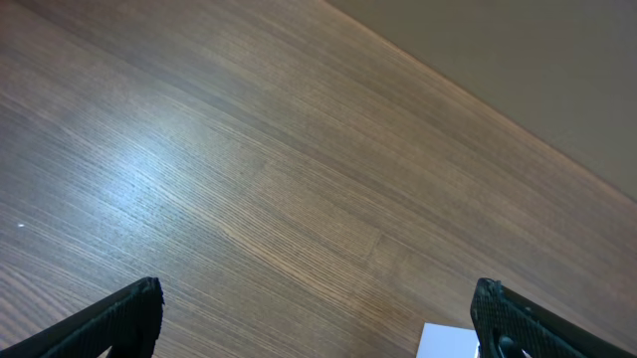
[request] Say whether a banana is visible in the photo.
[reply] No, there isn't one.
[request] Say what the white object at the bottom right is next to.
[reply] The right black gripper finger.
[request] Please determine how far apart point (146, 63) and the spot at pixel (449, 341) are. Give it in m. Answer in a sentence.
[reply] I get 0.466 m.
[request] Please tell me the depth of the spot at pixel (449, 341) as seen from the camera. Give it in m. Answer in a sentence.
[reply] The depth is 0.316 m.
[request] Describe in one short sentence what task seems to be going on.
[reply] An open gripper is held over a mostly bare surface, but the exact task isn't clear.
